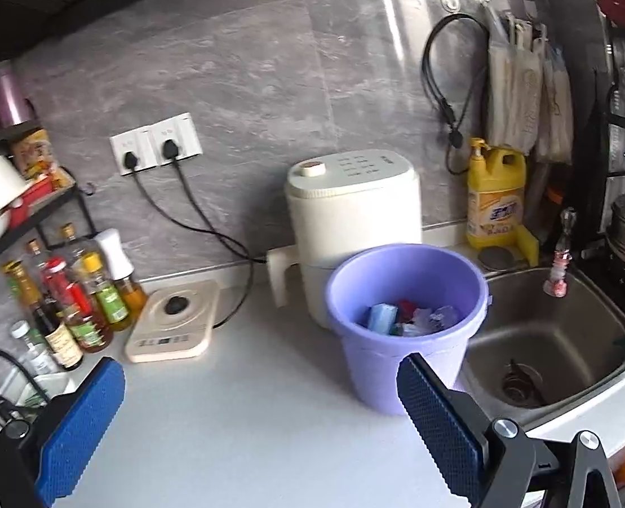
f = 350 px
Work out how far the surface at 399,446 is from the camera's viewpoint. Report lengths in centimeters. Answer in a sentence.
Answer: The picture puts the surface at 399,446 at a depth of 38 centimetres.
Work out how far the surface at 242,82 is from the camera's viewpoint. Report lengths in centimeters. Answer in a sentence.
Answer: The picture puts the surface at 242,82 at a depth of 57 centimetres.
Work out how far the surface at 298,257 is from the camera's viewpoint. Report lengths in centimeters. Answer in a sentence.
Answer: The picture puts the surface at 298,257 at a depth of 59 centimetres.
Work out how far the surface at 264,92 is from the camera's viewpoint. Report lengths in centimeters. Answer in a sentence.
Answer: The picture puts the surface at 264,92 at a depth of 59 centimetres.
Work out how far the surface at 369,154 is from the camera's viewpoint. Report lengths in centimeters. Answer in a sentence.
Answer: The picture puts the surface at 369,154 at a depth of 57 centimetres.
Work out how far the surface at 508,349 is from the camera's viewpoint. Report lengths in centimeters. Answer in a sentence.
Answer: The picture puts the surface at 508,349 at a depth of 65 centimetres.
